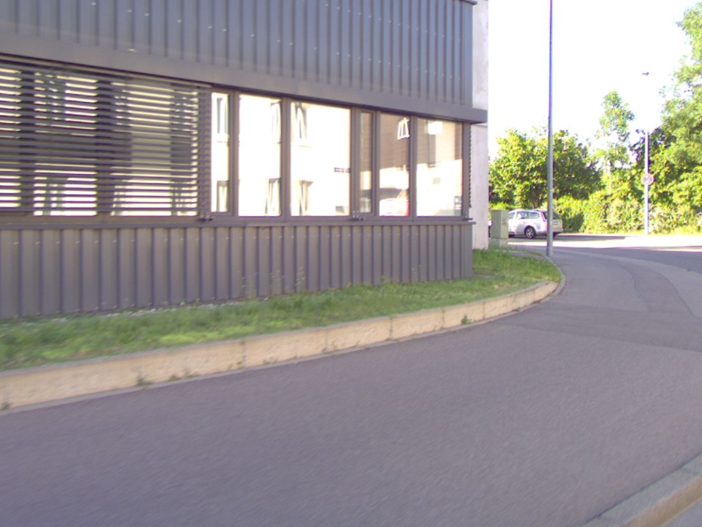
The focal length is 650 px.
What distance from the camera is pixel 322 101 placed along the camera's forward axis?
881 cm

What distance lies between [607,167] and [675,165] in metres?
3.29

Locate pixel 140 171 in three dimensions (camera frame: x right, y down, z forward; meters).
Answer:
(-2.30, -0.95, 6.87)

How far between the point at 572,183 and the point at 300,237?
36543mm

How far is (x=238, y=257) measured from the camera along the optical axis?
7970 mm

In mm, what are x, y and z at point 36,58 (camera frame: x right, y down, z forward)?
(-3073, -1921, 5974)

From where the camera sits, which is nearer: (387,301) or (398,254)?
(387,301)

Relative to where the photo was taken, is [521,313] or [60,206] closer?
[60,206]

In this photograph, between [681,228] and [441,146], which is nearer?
[441,146]

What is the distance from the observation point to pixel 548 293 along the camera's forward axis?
36.3 feet

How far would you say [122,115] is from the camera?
21.9 feet

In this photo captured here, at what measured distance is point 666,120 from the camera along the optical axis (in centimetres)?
3650

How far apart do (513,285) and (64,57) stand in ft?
22.9

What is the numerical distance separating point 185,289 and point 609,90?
3606 centimetres

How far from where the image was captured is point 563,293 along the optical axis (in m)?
11.6

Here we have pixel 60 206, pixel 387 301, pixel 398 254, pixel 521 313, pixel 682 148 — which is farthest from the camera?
pixel 682 148

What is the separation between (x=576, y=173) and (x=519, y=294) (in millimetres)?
36555

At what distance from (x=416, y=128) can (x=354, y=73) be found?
155 cm

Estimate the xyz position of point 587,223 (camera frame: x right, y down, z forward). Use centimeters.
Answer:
(1379, -237, 4055)

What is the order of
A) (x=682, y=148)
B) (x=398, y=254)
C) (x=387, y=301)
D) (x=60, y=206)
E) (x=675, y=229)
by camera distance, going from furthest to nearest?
(x=675, y=229), (x=682, y=148), (x=398, y=254), (x=387, y=301), (x=60, y=206)

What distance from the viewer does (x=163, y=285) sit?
7297 mm

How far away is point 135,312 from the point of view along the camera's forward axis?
6930 millimetres

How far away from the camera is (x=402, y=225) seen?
998cm
